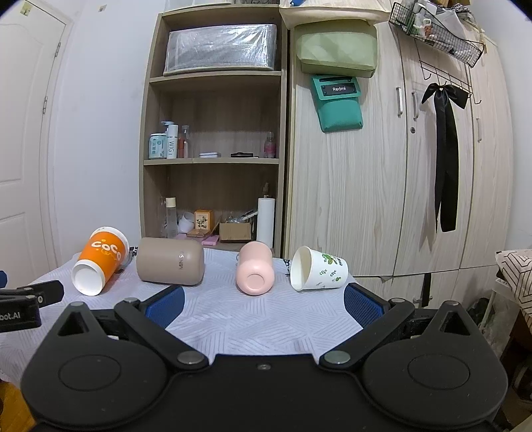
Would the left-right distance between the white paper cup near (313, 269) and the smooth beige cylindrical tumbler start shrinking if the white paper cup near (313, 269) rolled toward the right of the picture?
no

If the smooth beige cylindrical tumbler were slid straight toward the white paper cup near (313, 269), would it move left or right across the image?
right

